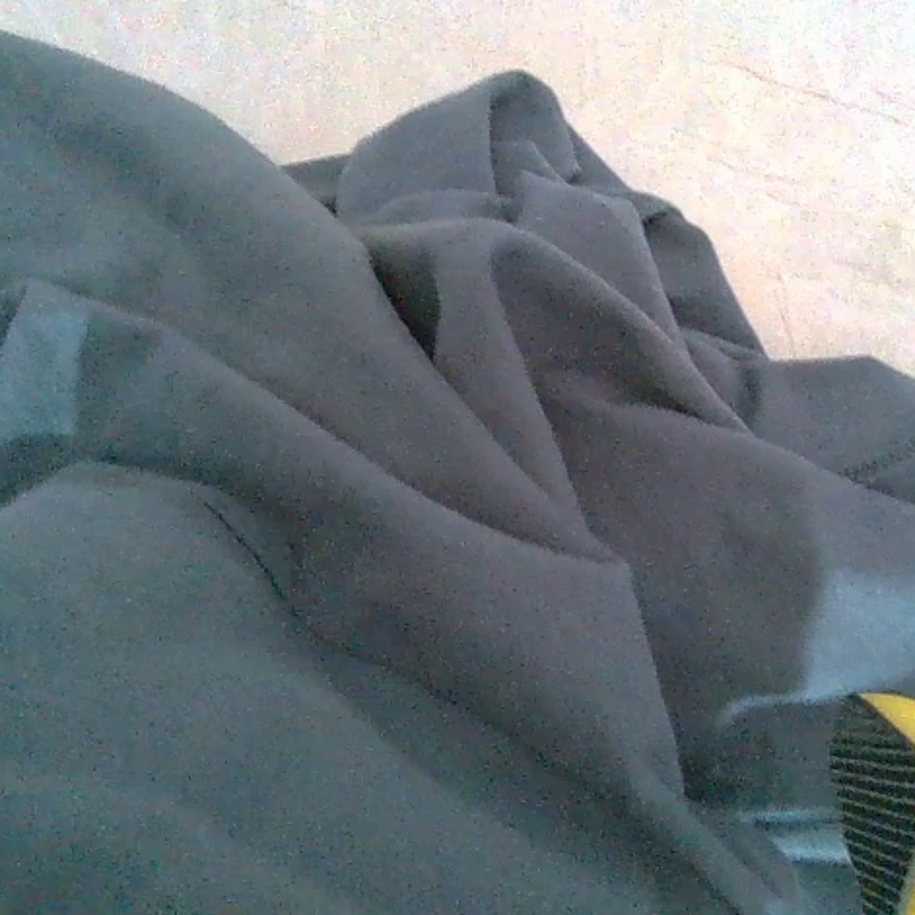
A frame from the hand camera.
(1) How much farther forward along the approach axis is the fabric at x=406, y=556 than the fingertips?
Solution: The fabric at x=406, y=556: 3.9 cm.
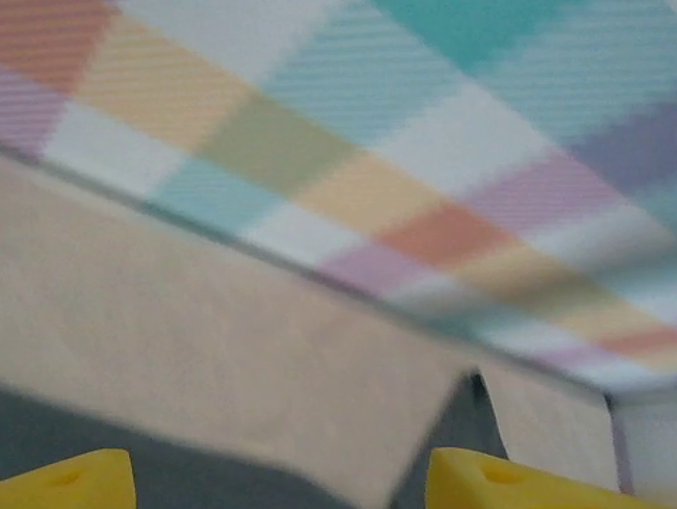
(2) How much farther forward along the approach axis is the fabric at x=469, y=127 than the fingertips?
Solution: The fabric at x=469, y=127: 27.7 cm.
